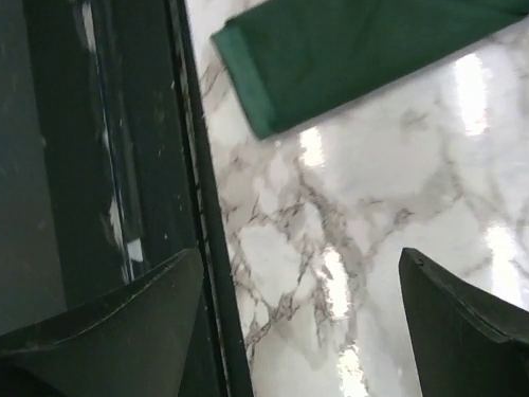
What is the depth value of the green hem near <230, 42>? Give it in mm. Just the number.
260
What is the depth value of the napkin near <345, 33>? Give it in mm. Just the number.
244
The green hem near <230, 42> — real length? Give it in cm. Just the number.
7.3
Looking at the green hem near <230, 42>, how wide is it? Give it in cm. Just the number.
1.9
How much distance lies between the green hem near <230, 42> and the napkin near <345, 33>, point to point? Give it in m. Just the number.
0.073
